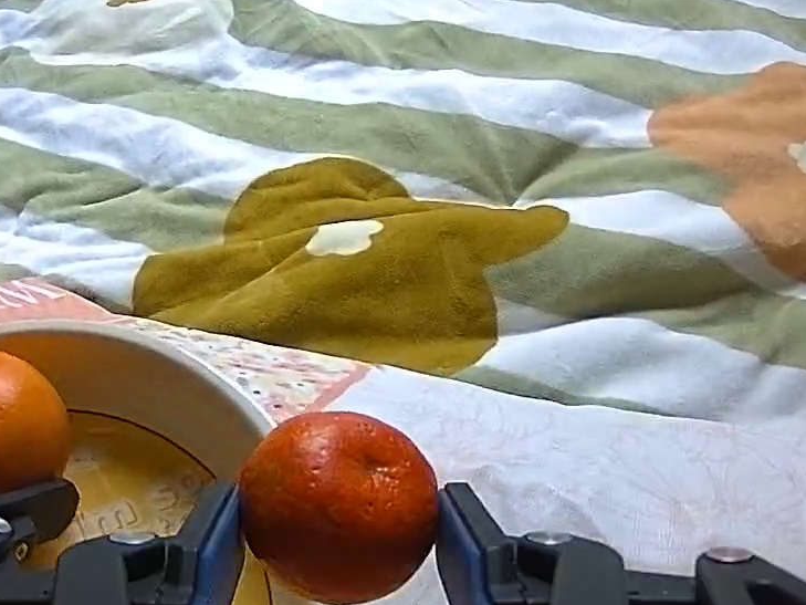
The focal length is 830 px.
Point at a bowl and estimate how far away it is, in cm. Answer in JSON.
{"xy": [159, 427], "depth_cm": 25.7}
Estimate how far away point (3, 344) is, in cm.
26.1
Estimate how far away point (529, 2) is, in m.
0.780
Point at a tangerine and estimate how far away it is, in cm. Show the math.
Pixel: (337, 492)
Edges: (269, 433), (411, 575)
Apparent span = √((411 − 269)² + (575 − 433)²) = 201 px
Actual span ≈ 3.3 cm
Distance = focal length × actual span ÷ apparent span = 830 × 3.3 ÷ 201 = 13.6 cm
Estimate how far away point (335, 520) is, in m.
0.124
